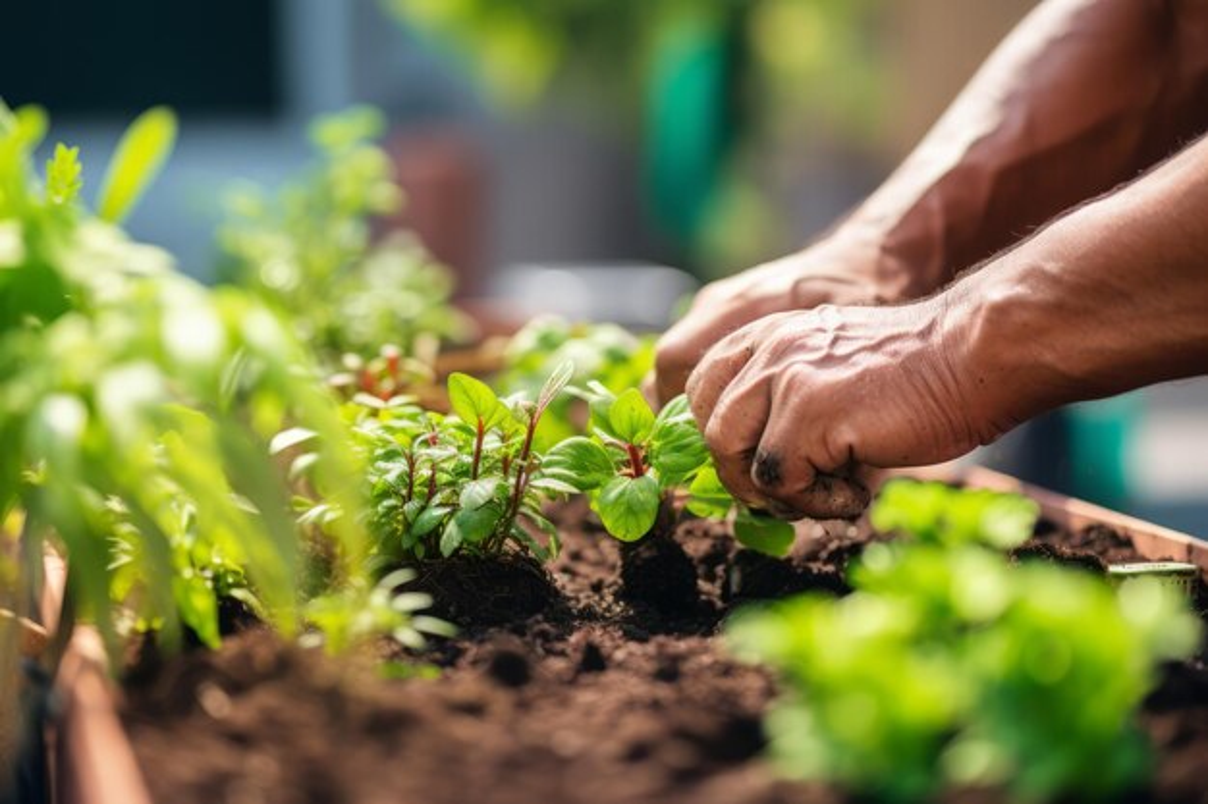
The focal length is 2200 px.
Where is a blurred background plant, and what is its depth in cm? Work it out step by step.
Position in the image: (340, 251)
Edge pixels: (294, 180), (421, 361)
Apparent size = sqrt((421 - 294)**2 + (361 - 180)**2) = 221 px
True size ~ 13.5 cm
Depth = focal length * true size / apparent size = 2200 * 13.5 / 221 = 134.4 cm
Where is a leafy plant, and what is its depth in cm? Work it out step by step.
Position in the image: (452, 473)
Edge pixels: (278, 446), (568, 484)
Apparent size = sqrt((568 - 278)**2 + (484 - 446)**2) = 292 px
True size ~ 12.0 cm
Depth = focal length * true size / apparent size = 2200 * 12.0 / 292 = 90.4 cm
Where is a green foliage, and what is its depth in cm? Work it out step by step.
Position in the image: (967, 673)
Edge pixels: (740, 654), (1191, 650)
Apparent size = sqrt((1191 - 740)**2 + (654 - 650)**2) = 451 px
True size ~ 12.9 cm
Depth = focal length * true size / apparent size = 2200 * 12.9 / 451 = 62.9 cm
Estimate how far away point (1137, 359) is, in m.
0.85
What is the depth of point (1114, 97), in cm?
111.1
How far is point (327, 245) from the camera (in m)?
1.34
